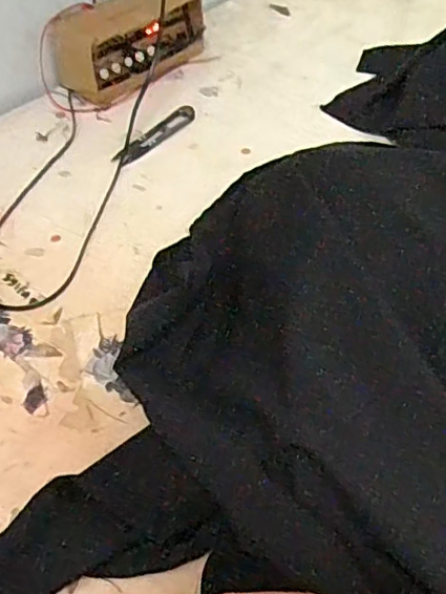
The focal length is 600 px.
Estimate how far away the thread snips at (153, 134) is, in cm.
65.3
